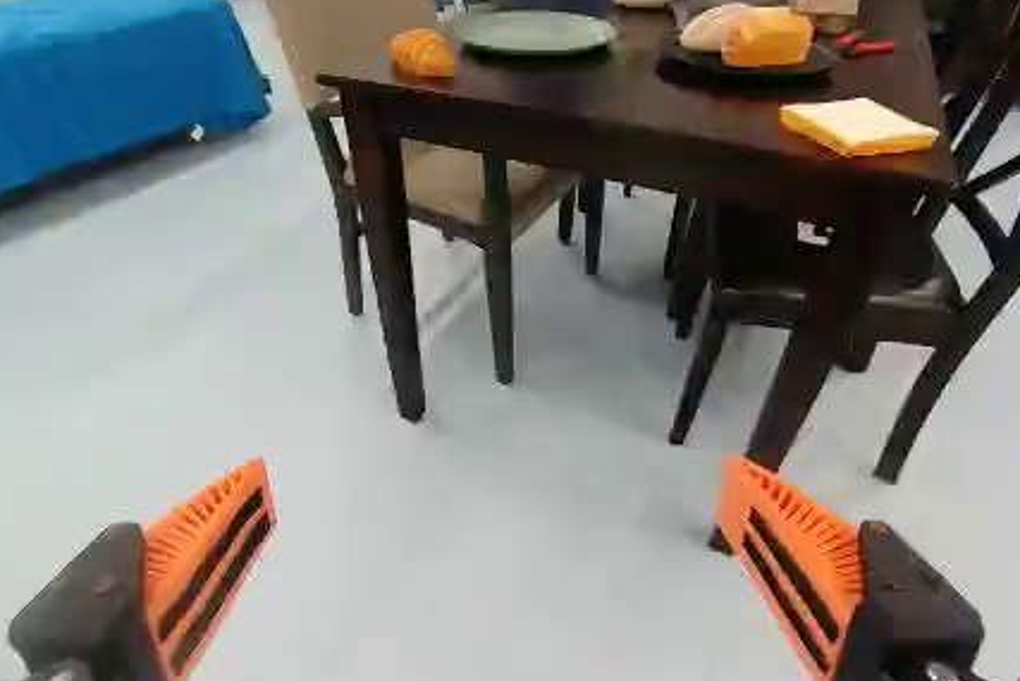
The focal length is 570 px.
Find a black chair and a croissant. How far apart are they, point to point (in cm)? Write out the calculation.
Black chair: pixel (1018, 275), depth ≈ 81.7 cm
Croissant: pixel (419, 56), depth ≈ 76.8 cm
Offset across the image ≈ 91.2 cm
Depth offset = 81.7 - 76.8 = 4.9 cm
Distance = √(offset across the image² + depth offset²) = √(91.2² + 4.9²) = 91.3 cm
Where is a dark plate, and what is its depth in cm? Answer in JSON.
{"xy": [686, 65], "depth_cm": 81.8}
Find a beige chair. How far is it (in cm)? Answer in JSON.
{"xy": [349, 10], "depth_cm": 115.1}
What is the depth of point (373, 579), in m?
0.98
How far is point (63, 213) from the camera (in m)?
2.02
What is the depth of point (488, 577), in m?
0.98
